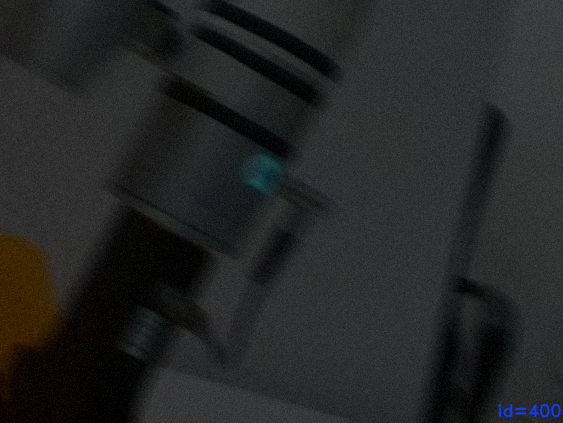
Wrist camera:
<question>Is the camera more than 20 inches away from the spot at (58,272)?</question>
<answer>Yes</answer>
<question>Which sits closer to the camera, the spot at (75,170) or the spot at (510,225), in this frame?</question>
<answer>The nearer to the camera, of the spot at (75,170) and the spot at (510,225), is the spot at (75,170).</answer>
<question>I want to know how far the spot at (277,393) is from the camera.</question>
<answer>From where the picture was taken, the spot at (277,393) is about 35.8 inches away.</answer>
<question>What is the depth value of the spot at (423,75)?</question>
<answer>The z-distance from the camera to the spot at (423,75) is 34.6 inches.</answer>
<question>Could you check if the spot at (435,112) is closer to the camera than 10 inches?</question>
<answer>No</answer>
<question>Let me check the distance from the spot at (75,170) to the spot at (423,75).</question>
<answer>The direct distance between the spot at (75,170) and the spot at (423,75) works out to 11.1 inches.</answer>
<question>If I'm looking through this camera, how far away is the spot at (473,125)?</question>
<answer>The spot at (473,125) appears at a camera distance of 34.5 inches.</answer>
